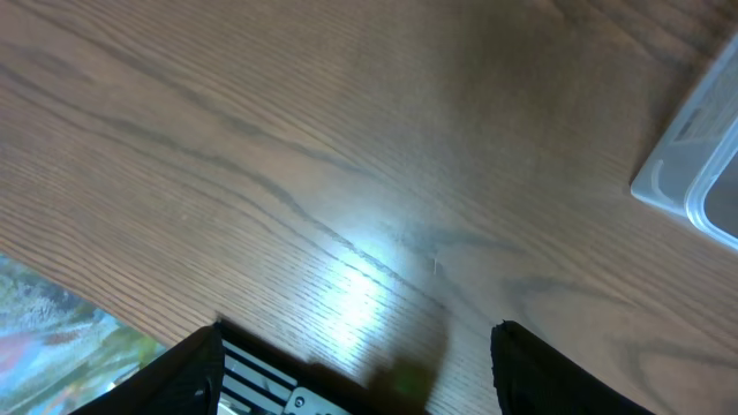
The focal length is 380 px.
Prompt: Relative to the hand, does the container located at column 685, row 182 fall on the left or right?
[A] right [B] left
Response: [A]

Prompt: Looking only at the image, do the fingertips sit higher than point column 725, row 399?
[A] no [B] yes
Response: [B]

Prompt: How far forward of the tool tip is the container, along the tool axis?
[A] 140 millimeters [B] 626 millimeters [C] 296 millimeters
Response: [A]

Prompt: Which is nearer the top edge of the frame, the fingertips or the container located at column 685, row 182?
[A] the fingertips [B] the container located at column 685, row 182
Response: [B]

